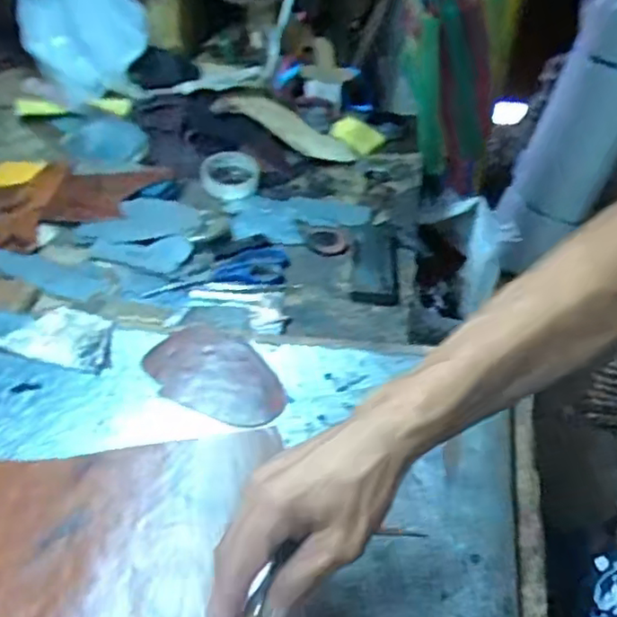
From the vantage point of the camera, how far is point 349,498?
0.33 metres

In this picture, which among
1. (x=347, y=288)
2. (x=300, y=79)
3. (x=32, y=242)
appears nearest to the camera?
(x=347, y=288)

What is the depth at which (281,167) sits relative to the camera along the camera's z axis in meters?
1.02

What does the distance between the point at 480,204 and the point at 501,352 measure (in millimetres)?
859

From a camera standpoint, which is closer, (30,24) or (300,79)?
(30,24)

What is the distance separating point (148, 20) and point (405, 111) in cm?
50.9

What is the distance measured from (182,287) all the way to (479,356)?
1.493 feet

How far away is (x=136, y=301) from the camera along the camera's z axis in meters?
0.73

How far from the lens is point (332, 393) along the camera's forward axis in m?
0.56

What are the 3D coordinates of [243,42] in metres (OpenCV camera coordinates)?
(-0.130, -0.532, 1.292)

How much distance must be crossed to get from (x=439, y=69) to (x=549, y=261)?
0.92 metres

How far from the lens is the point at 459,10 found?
112.7 cm

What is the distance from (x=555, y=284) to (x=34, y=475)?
1.386 ft

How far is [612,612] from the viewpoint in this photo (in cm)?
43.7

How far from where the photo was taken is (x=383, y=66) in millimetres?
1181

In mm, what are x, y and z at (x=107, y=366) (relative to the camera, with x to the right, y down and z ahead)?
(-195, 57, 606)

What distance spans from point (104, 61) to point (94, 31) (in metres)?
0.05

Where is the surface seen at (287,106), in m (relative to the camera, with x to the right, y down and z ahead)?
(-0.037, -0.360, 1.142)

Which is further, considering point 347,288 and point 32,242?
point 32,242

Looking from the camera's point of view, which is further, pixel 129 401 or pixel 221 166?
pixel 221 166

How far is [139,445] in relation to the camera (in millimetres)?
530

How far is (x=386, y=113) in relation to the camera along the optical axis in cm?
121.7

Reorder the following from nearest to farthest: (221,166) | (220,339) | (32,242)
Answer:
(220,339), (32,242), (221,166)
